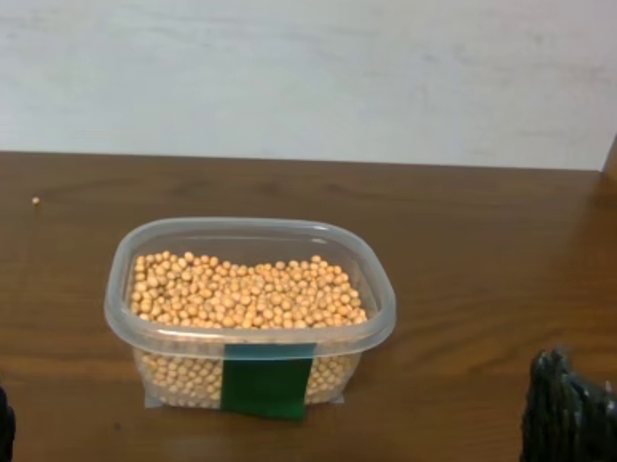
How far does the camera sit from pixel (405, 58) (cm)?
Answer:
about 59.5 centimeters
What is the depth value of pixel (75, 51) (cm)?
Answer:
about 51.8 centimeters
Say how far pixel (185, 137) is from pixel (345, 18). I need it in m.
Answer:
about 0.218 meters
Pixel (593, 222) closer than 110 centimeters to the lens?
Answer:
yes
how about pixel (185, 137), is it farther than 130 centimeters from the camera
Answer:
no
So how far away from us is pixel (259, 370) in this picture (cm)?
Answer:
about 26.2 centimeters
